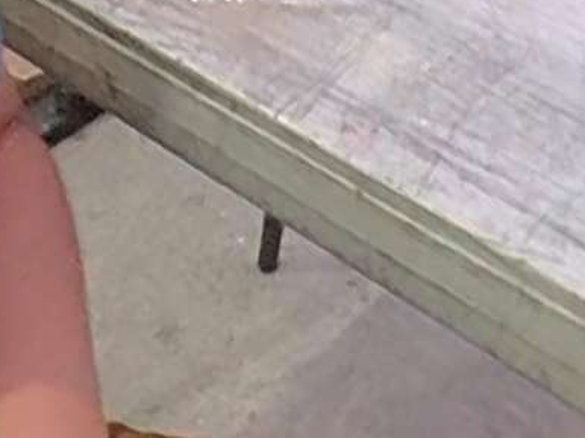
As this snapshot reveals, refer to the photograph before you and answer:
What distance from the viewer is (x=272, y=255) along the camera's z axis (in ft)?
4.24

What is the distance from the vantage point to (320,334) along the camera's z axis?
4.057 feet

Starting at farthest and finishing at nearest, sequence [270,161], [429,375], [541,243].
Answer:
[429,375], [270,161], [541,243]

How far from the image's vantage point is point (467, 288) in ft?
1.20

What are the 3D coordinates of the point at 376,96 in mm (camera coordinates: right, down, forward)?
(31, -46, 394)

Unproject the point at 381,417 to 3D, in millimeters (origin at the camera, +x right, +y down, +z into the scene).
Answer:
(99, 223, 1199)

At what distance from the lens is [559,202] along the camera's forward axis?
36.7 cm

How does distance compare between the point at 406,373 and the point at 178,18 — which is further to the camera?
the point at 406,373

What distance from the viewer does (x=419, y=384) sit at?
1.22 metres

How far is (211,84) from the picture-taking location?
39.7 cm

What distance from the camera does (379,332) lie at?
4.053 ft

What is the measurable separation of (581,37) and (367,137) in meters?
0.11

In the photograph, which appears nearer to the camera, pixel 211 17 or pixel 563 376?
pixel 563 376

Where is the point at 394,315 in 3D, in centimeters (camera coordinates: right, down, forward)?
(11.8, 11.3, 123.7)

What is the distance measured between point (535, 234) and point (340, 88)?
0.301 feet

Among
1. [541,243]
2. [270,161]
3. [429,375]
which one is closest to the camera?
[541,243]

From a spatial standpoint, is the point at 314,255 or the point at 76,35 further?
the point at 314,255

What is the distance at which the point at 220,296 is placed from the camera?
1.26m

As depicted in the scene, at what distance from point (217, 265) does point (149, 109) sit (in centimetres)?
86.6

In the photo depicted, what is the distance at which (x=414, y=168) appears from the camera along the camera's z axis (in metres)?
0.37

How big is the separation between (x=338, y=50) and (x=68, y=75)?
117 mm

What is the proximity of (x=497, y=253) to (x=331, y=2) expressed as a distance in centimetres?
12.9

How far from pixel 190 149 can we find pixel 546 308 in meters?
0.15
